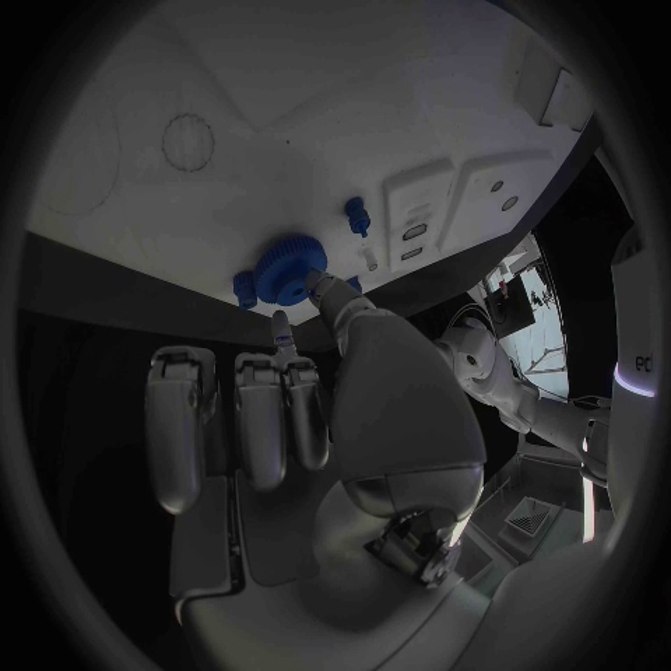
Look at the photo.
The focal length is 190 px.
depth order the surface at [420, 283] vs the surface at [298, 243] - farther: the surface at [420, 283]
Euclidean distance the round blue gear at [290, 267] to the surface at [302, 231]: 2.3 cm
distance from camera to the round blue gear at [290, 267]: 13.2 cm
depth to the surface at [477, 218]: 15.2 cm
distance from the surface at [298, 154] to the surface at [298, 243]: 5.5 cm
the surface at [302, 231] distance from viewpoint: 12.4 cm
measured depth of the surface at [432, 220]: 14.1 cm
